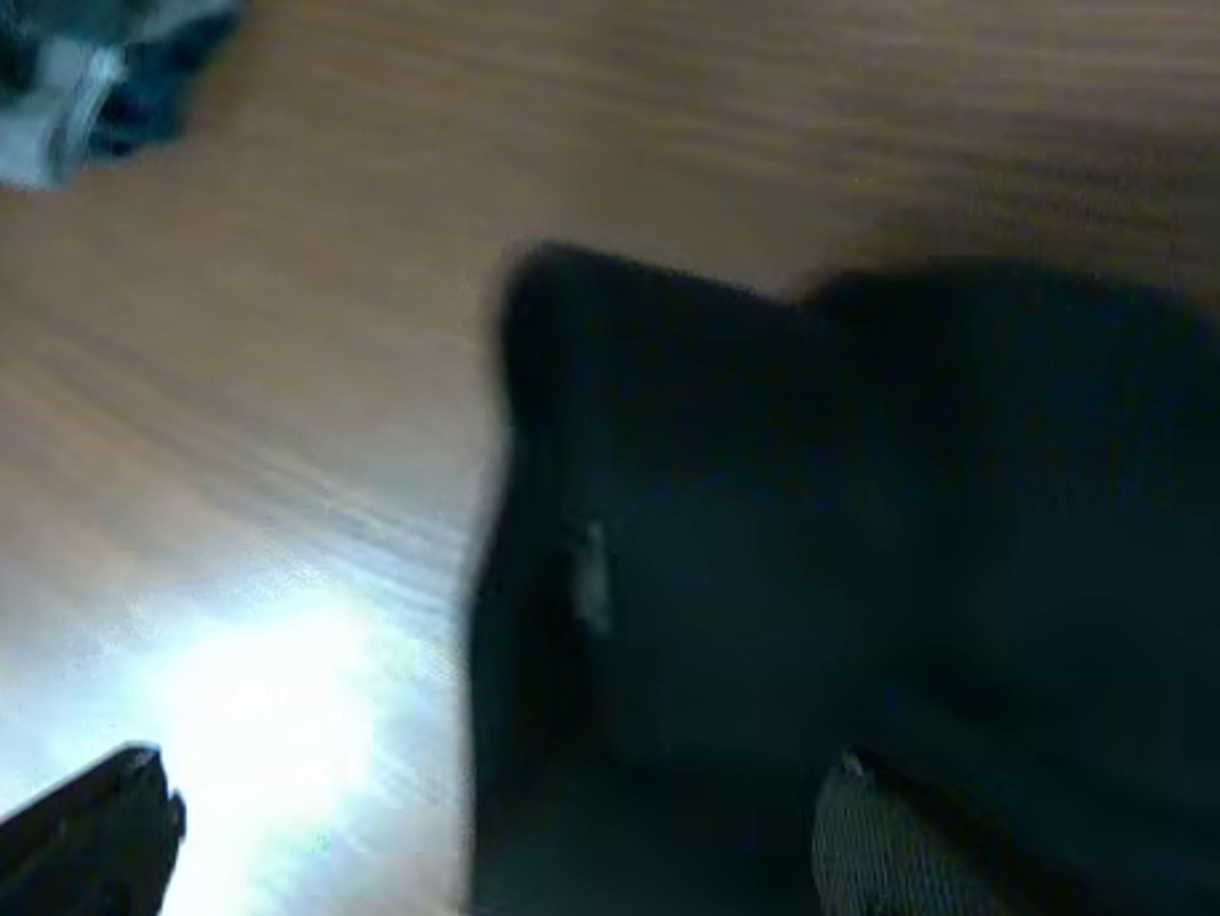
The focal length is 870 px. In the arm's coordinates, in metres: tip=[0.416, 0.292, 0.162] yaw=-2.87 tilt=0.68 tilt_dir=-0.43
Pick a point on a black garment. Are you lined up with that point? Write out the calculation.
Black garment: pixel (922, 517)
Going straight down, the gripper lands at: (732, 649)
Error right in the image ≈ 0.033 m
Error up in the image ≈ 0.027 m
Image right, in the arm's axes = (cos(yaw), sin(yaw)) = (cos(-2.87), sin(-2.87)) = (-0.963, -0.268)
Image up, in the arm's axes = (-sin(yaw), cos(yaw)) = (0.268, -0.963)
Move = error right × image right + error up × image up = 0.033 × (-0.963, -0.268) + 0.027 × (0.268, -0.963) = (-0.025, -0.035) m
Target = tip + move = (0.416, 0.292) + (-0.025, -0.035) = (0.391, 0.257) m
Distance to move = √((-0.025)² + (-0.035)²) = 0.043 m
Lined up (within 0.02 m)? 0.043 ≥ 0.02, so no
